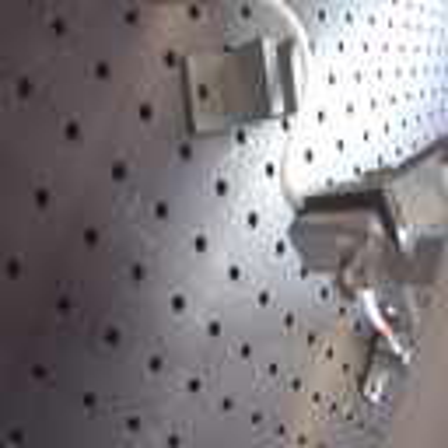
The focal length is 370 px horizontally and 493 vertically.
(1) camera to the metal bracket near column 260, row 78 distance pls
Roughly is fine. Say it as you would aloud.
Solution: seven inches
